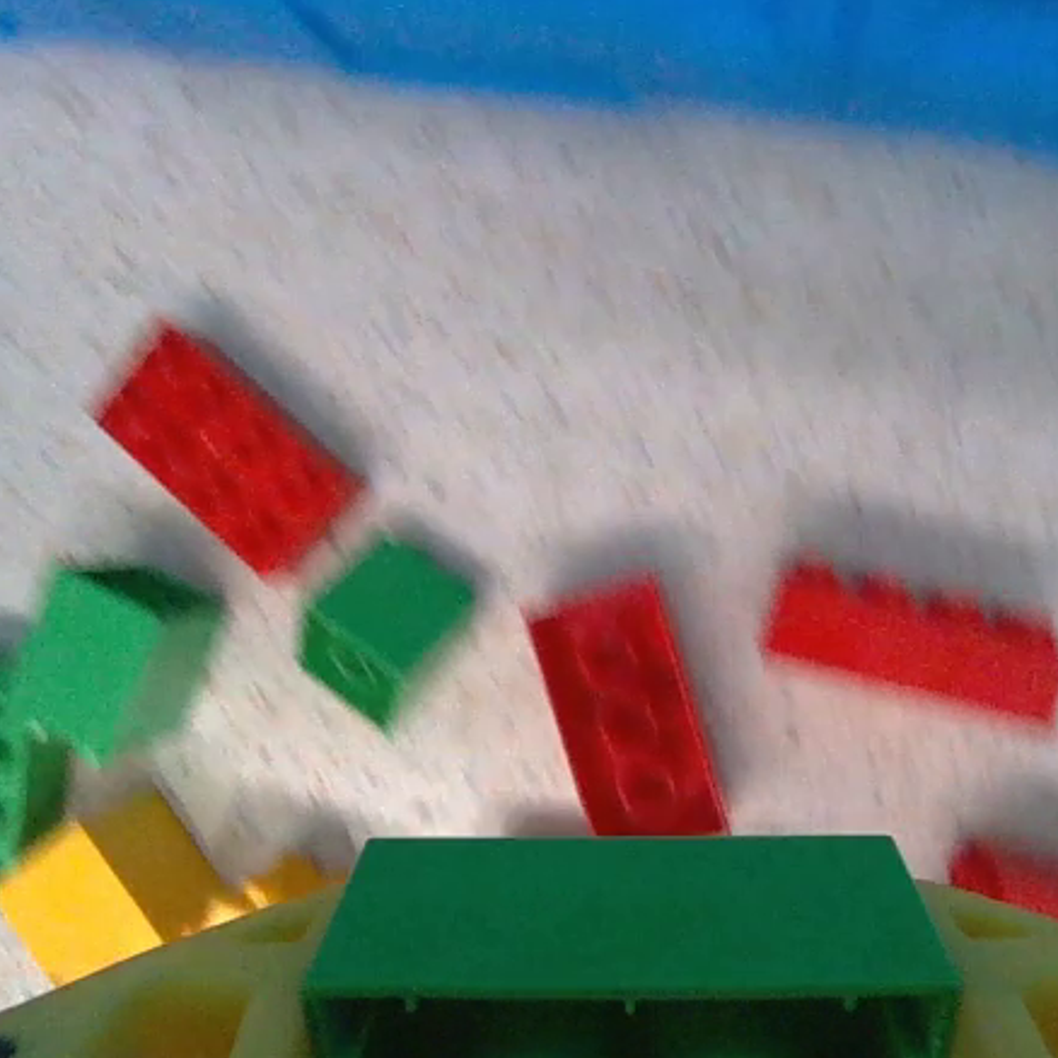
If they were exactly equal in size, which would fill more of the frame: the red lego at <612, 672> or the green lego at <667, 996>?
=> The green lego.
Moving the green lego at <667, 996> and the green brick at <378, 629> only sideways so that one eclipses the other as seen from the camera, which gets eclipsed, the green lego at <667, 996> or the green brick at <378, 629>?
=> The green brick.
If you walked around to the far side and faced the camera, would the green lego at <667, 996> be on your left or right relative to the green brick at <378, 629>?
=> Left.
If this photo were rotated 90 degrees clockwise, would the red lego at <612, 672> end up below or above the green brick at <378, 629>?
=> Below.
